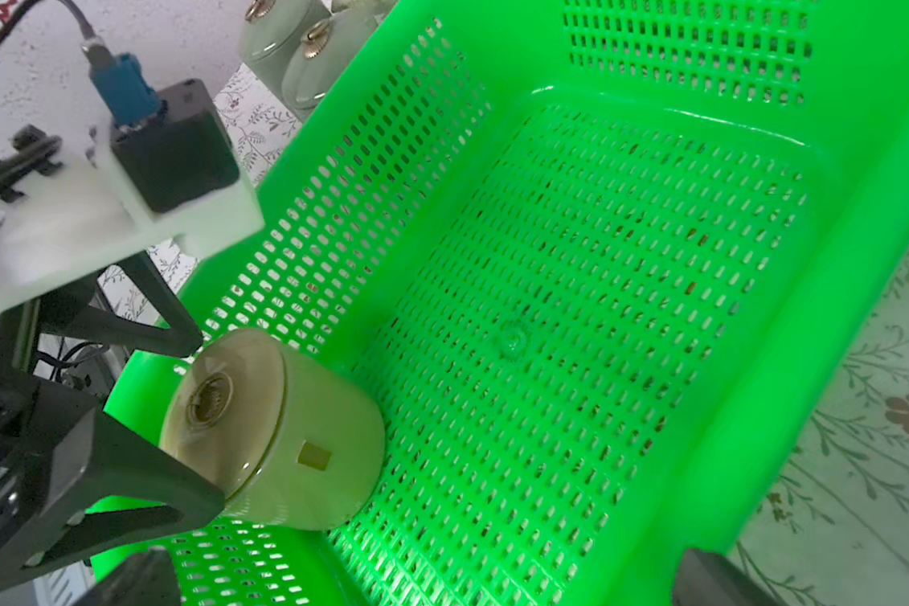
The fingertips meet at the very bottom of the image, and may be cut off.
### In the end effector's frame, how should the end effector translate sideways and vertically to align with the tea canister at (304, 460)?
56 millimeters to the left / 91 millimeters down

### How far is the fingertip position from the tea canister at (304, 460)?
163 millimeters

